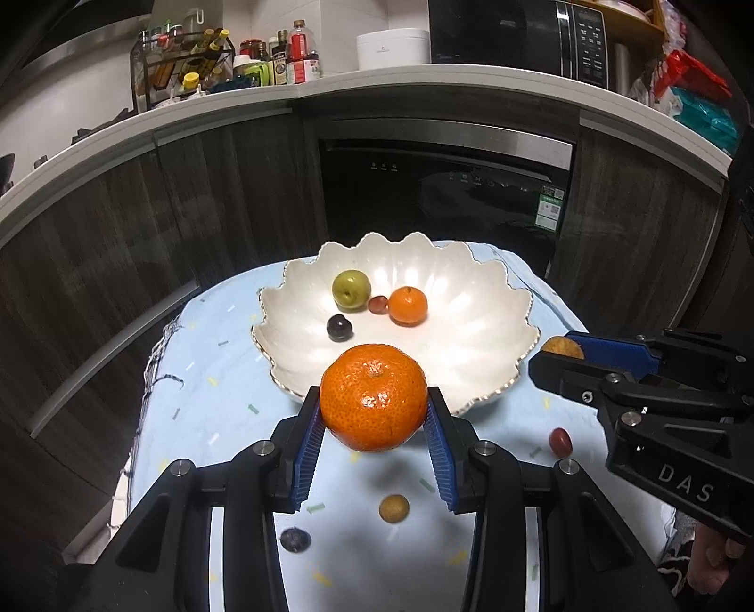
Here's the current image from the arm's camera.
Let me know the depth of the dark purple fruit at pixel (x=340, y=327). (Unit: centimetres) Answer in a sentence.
The distance between the lens and the dark purple fruit at pixel (x=340, y=327) is 31.4 centimetres.
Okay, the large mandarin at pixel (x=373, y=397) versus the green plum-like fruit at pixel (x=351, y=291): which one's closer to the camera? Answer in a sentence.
Comparing how far the large mandarin at pixel (x=373, y=397) and the green plum-like fruit at pixel (x=351, y=291) are from the camera, the nearer is the large mandarin.
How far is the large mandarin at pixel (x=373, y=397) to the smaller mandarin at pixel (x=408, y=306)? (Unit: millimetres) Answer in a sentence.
Going straight from the large mandarin at pixel (x=373, y=397) to the smaller mandarin at pixel (x=408, y=306) covers 231 millimetres.
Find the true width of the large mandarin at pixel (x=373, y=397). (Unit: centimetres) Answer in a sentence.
The width of the large mandarin at pixel (x=373, y=397) is 4.0 centimetres.
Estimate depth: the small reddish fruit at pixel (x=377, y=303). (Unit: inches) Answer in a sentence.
The distance from the camera to the small reddish fruit at pixel (x=377, y=303) is 13.5 inches.
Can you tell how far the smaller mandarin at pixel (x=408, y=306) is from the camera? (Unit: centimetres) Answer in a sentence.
The camera sees the smaller mandarin at pixel (x=408, y=306) at a depth of 32.0 centimetres.
